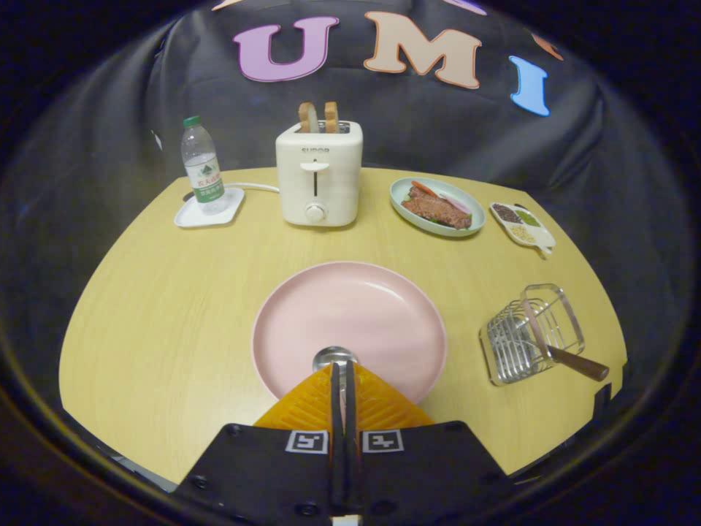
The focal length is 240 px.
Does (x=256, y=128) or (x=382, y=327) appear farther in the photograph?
(x=256, y=128)

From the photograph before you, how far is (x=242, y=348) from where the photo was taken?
0.233 m

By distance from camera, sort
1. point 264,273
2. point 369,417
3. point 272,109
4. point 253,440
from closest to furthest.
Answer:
point 253,440 → point 369,417 → point 264,273 → point 272,109

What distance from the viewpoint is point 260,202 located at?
452 millimetres

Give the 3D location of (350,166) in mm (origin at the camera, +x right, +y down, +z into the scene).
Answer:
(1, -155, 309)

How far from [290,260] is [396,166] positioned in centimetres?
54.1

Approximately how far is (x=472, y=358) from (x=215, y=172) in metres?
0.526

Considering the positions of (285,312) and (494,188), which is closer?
(285,312)

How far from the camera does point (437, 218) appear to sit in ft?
1.302

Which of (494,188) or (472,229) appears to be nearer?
(472,229)

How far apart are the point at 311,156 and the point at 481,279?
12.92 inches

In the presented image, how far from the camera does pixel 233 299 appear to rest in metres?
0.281

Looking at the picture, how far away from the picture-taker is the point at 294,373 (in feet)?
0.700

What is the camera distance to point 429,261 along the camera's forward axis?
362mm

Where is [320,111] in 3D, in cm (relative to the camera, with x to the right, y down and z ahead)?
(-8.3, -50.0, 54.9)

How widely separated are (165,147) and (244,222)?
564mm

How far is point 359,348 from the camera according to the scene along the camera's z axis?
243 mm

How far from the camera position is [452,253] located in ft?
1.249

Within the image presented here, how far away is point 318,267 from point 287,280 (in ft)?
0.144

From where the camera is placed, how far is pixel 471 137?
0.578 metres

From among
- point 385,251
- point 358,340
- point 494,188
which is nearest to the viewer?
point 358,340

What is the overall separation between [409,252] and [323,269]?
0.490 ft

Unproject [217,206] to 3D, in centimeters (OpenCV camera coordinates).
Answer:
(-25.9, -13.1, 40.8)
